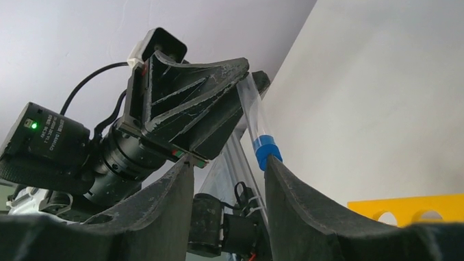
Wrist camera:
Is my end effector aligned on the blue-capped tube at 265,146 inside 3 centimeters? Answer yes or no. yes
